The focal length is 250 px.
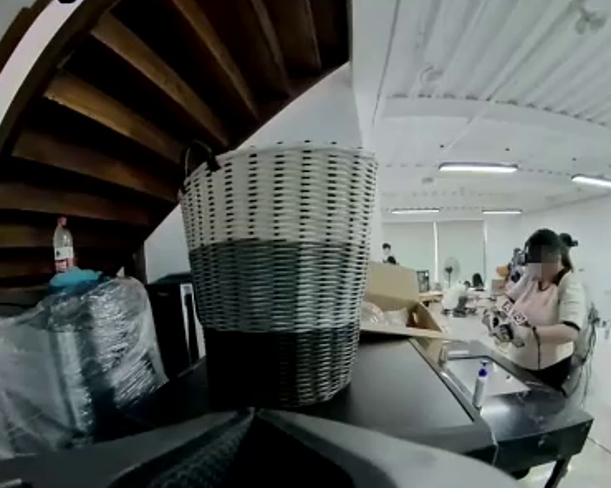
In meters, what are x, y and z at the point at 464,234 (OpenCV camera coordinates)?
(3.205, -0.283, 4.842)

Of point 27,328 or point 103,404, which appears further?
point 103,404

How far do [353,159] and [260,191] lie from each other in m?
0.142

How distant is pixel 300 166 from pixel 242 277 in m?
0.187

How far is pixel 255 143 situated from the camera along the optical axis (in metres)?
1.784

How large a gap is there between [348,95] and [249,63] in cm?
77.9

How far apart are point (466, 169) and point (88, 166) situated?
4.102 meters

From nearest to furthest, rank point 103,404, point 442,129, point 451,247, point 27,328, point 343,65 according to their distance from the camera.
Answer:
point 27,328 < point 103,404 < point 343,65 < point 442,129 < point 451,247

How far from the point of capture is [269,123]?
5.852 ft

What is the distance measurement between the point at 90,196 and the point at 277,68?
4.572 feet

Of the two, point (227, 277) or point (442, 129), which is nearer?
point (227, 277)

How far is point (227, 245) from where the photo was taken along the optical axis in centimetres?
38.1

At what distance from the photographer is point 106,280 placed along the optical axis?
1.999 ft

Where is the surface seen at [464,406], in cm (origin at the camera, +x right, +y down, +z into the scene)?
(28.4, 25.8, 34.6)

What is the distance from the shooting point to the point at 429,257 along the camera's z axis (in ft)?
16.113

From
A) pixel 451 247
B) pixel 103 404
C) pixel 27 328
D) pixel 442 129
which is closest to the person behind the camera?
pixel 27 328

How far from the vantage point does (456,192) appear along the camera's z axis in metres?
4.599

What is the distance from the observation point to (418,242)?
16.165ft

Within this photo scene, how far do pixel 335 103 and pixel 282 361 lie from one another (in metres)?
1.893

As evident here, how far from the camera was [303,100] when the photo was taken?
1.782m

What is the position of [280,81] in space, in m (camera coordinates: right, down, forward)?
(-0.128, -1.088, 1.572)

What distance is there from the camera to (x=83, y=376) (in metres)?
0.439
